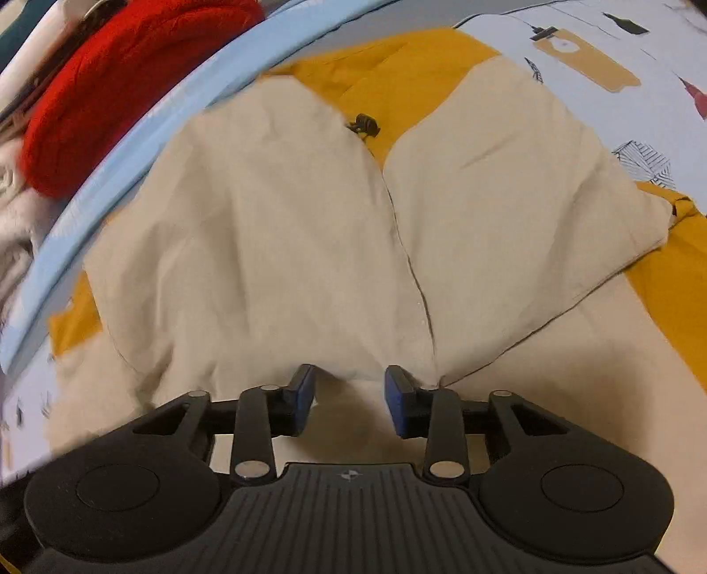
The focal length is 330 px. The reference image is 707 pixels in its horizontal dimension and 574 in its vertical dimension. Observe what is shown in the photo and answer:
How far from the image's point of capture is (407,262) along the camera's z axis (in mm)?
182

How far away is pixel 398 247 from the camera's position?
18.6 cm

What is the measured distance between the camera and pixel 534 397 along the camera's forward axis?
13.7 centimetres

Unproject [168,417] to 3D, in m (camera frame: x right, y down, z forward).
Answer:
(-0.049, 0.033, 0.074)

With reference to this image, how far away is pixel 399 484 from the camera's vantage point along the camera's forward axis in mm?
54

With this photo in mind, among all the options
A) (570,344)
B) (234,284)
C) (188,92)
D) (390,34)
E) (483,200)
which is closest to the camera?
(570,344)

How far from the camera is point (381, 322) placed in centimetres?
17.0

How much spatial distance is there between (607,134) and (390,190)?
17.6cm

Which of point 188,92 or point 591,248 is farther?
point 188,92

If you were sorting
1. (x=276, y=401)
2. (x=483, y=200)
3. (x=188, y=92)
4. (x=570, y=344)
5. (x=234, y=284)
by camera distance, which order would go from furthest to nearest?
(x=188, y=92) > (x=234, y=284) > (x=483, y=200) > (x=570, y=344) > (x=276, y=401)

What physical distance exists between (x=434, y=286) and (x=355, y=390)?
0.226 ft

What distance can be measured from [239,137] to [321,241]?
0.453 ft

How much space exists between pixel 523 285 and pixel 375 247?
0.085m

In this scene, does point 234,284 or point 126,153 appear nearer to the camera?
point 234,284

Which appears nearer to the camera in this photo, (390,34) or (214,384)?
(214,384)

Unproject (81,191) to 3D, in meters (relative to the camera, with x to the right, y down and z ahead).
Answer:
(-0.535, -0.207, 0.470)

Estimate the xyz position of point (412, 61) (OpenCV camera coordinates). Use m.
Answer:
(0.060, -0.226, 0.255)

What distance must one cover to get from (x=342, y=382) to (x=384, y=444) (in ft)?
0.125

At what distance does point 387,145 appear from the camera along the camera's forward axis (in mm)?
227

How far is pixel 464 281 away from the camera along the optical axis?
0.552 ft

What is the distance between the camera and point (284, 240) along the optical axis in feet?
0.676

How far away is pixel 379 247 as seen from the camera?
18.7cm

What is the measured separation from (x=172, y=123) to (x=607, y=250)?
581 millimetres
